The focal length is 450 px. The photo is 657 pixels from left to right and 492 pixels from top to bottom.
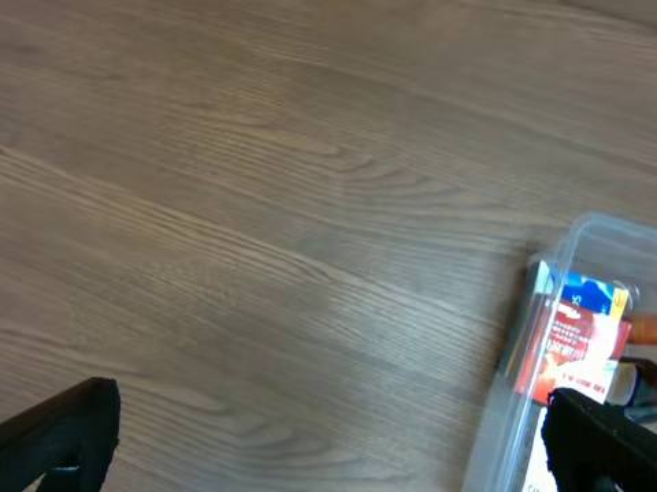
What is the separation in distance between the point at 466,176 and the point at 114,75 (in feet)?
1.319

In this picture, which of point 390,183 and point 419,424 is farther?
point 390,183

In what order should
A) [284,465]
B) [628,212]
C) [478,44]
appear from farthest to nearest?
[478,44]
[628,212]
[284,465]

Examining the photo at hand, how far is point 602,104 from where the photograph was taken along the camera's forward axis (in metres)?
0.476

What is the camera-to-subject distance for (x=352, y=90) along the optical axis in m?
0.485

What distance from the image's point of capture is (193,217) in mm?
461

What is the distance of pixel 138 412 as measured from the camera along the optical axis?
0.425 metres

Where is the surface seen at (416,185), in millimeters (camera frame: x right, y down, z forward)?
(92, -63, 463)

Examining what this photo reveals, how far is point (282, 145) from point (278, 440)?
297 millimetres

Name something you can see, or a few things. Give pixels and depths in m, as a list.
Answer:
- container (637, 235): 0.348 m

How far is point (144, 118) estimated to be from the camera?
19.07 inches

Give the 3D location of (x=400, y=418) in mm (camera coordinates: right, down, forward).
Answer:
(68, 164, 419)

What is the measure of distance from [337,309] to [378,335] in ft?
0.155

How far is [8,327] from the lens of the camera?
44.3 centimetres

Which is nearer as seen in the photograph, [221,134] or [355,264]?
[355,264]

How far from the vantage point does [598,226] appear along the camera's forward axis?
35.7 cm

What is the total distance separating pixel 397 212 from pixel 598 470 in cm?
38.8

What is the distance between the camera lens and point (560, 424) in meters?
0.089
